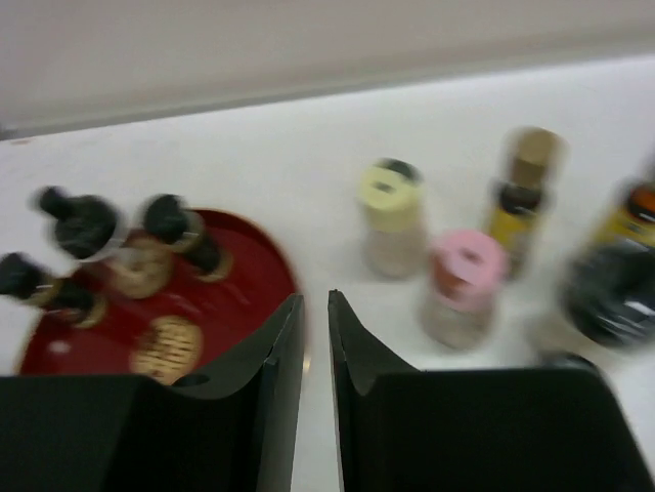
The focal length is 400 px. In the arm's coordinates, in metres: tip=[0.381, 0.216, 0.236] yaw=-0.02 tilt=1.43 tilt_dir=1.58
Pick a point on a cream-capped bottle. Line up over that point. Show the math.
Cream-capped bottle: pixel (392, 215)
Spot straight below the gripper: (387, 407)
Error right in the image ≈ 0.027 m
Error up in the image ≈ 0.117 m
Image right, in the arm's axes = (cos(yaw), sin(yaw)) = (cos(-0.02), sin(-0.02)) = (1.000, -0.020)
Image up, in the arm's axes = (-sin(yaw), cos(yaw)) = (0.020, 1.000)
Move = error right × image right + error up × image up = 0.027 × (1.000, -0.020) + 0.117 × (0.020, 1.000) = (0.029, 0.116) m
Goal = tip + move = (0.381, 0.216) + (0.029, 0.116) = (0.410, 0.332) m
Length of the move = √(0.029² + 0.116²) = 0.120 m
Lined up before moving (within 0.02 m)? 0.120 ≥ 0.02, so no
